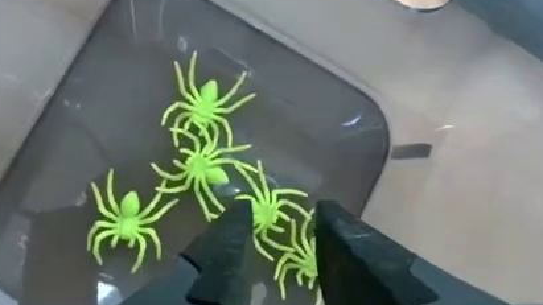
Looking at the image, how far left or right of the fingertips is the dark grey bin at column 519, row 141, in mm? right by 104
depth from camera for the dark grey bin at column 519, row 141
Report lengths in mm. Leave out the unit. 182
